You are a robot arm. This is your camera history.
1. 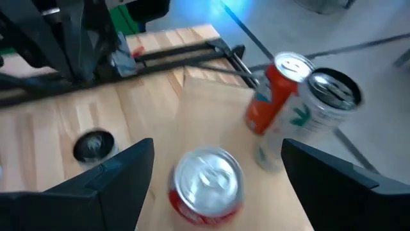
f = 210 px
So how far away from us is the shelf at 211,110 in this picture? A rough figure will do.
36 centimeters
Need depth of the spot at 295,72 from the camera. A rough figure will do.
25 centimeters
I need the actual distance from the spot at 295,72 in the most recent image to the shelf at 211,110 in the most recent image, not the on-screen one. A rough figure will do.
15 centimeters
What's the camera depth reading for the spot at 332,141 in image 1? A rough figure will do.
159 centimeters
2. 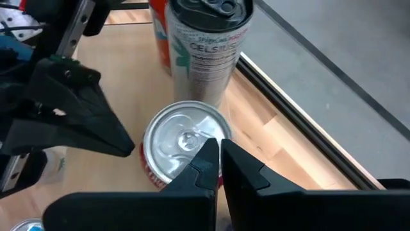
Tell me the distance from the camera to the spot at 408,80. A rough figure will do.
154 centimeters
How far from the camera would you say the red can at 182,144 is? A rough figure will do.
12 centimeters
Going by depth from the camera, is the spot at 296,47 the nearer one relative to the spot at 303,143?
no
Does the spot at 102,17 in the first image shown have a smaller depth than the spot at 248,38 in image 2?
yes
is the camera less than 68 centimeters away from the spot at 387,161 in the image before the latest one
no
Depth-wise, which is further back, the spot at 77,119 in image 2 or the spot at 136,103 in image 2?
the spot at 136,103 in image 2
